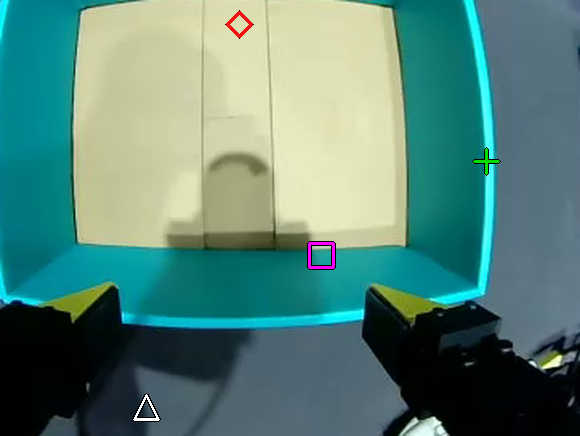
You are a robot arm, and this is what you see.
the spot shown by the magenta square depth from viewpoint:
32.6 centimeters.
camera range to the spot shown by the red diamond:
30.1 centimeters.
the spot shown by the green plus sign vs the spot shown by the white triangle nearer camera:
The spot shown by the green plus sign.
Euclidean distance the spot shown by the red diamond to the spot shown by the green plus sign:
26.4 centimeters.
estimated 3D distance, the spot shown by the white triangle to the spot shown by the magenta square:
30.0 centimeters.
